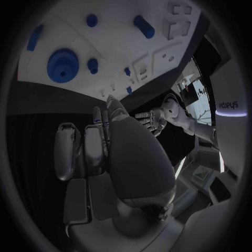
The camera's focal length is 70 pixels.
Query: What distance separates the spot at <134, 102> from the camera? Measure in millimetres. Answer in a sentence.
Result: From the viewpoint of this photo, the spot at <134, 102> is 541 millimetres away.
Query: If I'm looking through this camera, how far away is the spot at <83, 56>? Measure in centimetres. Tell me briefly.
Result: The spot at <83, 56> sits 9.6 centimetres from the camera.
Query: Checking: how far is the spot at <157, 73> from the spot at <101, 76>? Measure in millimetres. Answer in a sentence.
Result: The vector from the spot at <157, 73> to the spot at <101, 76> has a length of 237 millimetres.
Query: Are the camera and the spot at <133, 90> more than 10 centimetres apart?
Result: Yes.
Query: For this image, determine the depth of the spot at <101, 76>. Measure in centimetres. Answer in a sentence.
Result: In camera coordinates, the spot at <101, 76> has a depth of 16.9 centimetres.
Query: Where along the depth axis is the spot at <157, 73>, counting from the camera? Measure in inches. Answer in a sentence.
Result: The spot at <157, 73> lies at roughly 10.1 inches from the camera.
